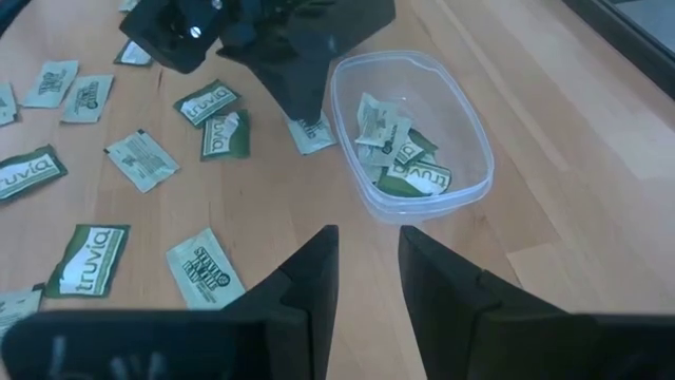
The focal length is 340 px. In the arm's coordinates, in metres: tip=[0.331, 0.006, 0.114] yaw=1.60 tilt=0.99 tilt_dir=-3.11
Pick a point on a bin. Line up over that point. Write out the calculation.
Bin: pixel (463, 126)
Where the gripper would land: (355, 337)
Error right in the picture ≈ 0.087 m
Error up in the picture ≈ 0.151 m
Picture right, in the arm's axes = (cos(yaw), sin(yaw)) = (cos(1.60), sin(1.60)) = (-0.029, 1.000)
Picture up, in the arm's axes = (-sin(yaw), cos(yaw)) = (-1.000, -0.029)
Move = error right * picture right + error up * picture up = 0.087 * (-0.029, 1.000) + 0.151 * (-1.000, -0.029) = (-0.154, 0.083) m
Target = tip + move = (0.331, 0.006) + (-0.154, 0.083) = (0.177, 0.089) m
Distance to move = sqrt((-0.154)^2 + 0.083^2) = 0.175 m
Lined up to begin with (within 0.02 m)? 0.175 >= 0.02, so no
